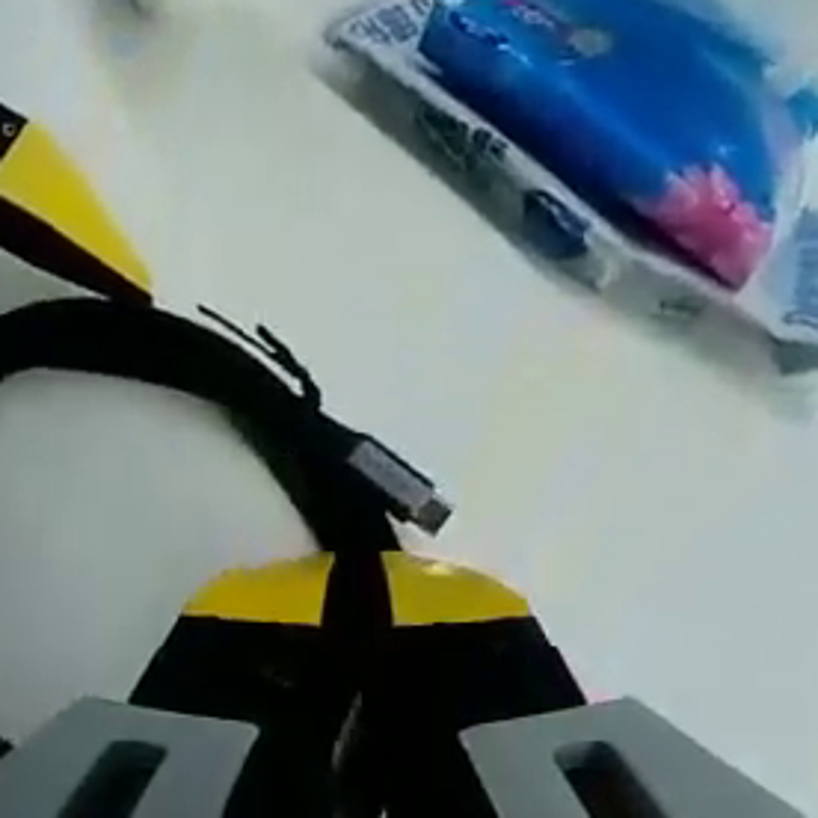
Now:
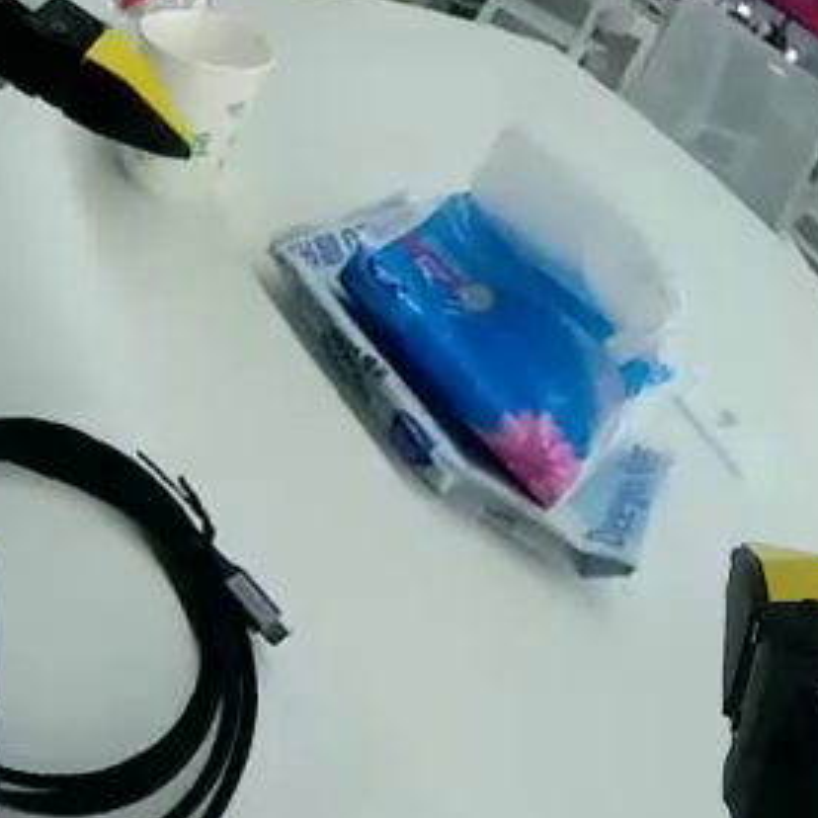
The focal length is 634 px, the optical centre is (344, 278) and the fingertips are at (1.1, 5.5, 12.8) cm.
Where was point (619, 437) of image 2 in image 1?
[806, 190]
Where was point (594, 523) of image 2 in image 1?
[787, 304]
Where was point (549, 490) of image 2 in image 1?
[738, 265]
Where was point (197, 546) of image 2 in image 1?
[300, 417]
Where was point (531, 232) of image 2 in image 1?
out of view
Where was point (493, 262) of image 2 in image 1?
out of view
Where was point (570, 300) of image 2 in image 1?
[704, 31]
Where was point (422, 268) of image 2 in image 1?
[519, 16]
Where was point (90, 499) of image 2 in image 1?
[145, 387]
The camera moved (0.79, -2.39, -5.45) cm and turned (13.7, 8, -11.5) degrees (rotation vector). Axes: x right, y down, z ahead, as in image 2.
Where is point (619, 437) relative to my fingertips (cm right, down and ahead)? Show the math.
In image 1: (806, 190)
Lens distortion: too large to triangulate
Depth: about 22.7 cm
Right of the camera: about 10.8 cm
Down from the camera: about 6.3 cm
From the fingertips = (right, down, depth) - fingertips = (10.8, 6.3, 22.7) - (1.1, 5.5, 12.8) = (9.7, 0.8, 9.9) cm
Between the fingers? no
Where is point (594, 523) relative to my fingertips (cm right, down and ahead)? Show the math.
In image 1: (787, 304)
Lens distortion: too large to triangulate
Depth: about 22.7 cm
Right of the camera: about 10.0 cm
Down from the camera: about 9.8 cm
From the fingertips = (right, down, depth) - fingertips = (10.0, 9.8, 22.7) - (1.1, 5.5, 12.8) = (8.9, 4.3, 9.9) cm
Between the fingers? no
